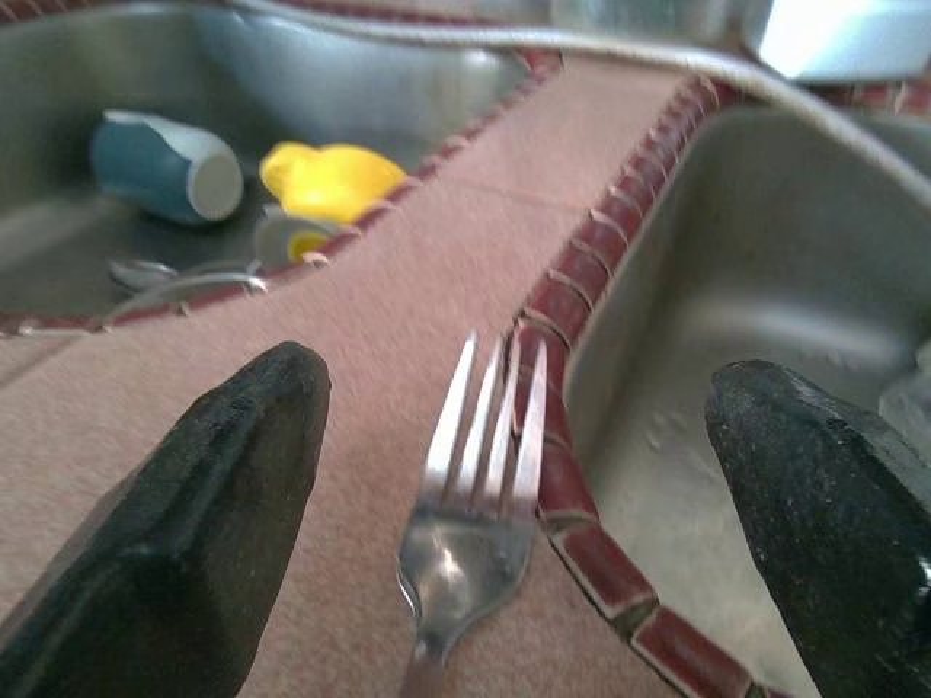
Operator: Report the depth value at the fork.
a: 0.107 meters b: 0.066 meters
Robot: a
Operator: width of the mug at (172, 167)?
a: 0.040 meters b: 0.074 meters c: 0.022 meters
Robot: b
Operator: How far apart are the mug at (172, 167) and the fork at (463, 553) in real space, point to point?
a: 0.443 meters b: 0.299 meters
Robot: a
